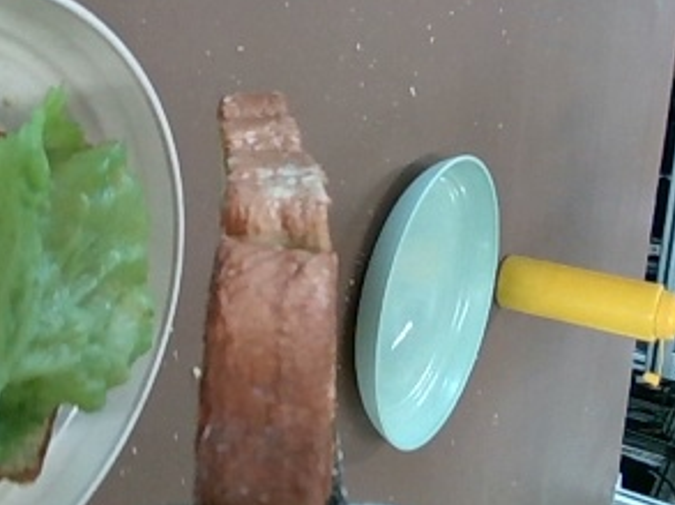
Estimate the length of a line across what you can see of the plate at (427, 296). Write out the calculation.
True span ≈ 19.2 cm
Opposite edges: (384, 434), (469, 158)
Span in the image = √((469 − 384)² + (434 − 158)²) = 289 px
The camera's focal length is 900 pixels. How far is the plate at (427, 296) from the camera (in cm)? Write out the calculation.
Distance = focal length × true span / span in the image = 900 × 19.2 / 289 = 59.8 cm
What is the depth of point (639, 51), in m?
1.209
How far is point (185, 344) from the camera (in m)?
0.405
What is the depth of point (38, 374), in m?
0.274
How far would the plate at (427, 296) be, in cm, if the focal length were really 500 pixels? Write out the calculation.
Distance = focal length × true span / span in the image = 500 × 19.2 / 289 = 33.2 cm
